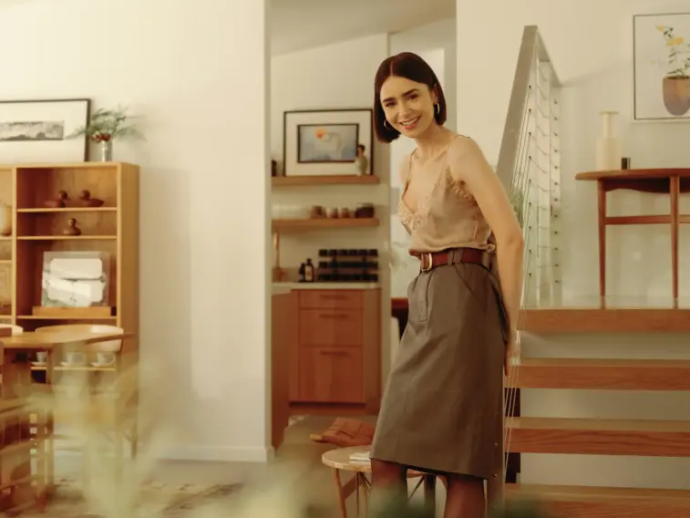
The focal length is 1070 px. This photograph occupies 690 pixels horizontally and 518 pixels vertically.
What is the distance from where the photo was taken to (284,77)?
946 cm

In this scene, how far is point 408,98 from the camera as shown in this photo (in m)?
2.63

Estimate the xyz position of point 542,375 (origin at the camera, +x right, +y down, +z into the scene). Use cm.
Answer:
(68, 40, 371)

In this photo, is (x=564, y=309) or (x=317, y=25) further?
(x=317, y=25)

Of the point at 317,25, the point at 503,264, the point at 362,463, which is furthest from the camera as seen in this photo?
the point at 317,25

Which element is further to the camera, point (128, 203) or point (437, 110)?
point (128, 203)

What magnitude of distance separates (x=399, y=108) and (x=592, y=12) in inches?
149

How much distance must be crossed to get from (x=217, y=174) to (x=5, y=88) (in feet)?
5.13

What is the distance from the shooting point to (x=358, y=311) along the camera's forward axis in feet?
29.3

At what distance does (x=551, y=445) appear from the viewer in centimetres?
364

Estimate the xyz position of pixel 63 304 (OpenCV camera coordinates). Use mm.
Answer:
(-1776, 285, 6692)

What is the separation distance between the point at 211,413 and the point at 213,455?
25 centimetres

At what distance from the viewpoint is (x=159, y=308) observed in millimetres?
6645

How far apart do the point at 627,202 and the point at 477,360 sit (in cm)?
371

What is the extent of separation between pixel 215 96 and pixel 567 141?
212 cm

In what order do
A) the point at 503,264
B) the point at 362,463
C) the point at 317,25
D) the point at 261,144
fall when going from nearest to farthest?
the point at 503,264 < the point at 362,463 < the point at 261,144 < the point at 317,25

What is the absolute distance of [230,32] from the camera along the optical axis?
651 cm

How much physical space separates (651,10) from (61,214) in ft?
12.5

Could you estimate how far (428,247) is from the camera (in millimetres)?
2675

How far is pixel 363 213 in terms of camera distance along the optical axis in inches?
362

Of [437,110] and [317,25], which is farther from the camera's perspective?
[317,25]

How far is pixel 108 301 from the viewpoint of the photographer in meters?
6.69

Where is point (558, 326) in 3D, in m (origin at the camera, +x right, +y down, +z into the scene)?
(0.78, 0.25, 3.98)
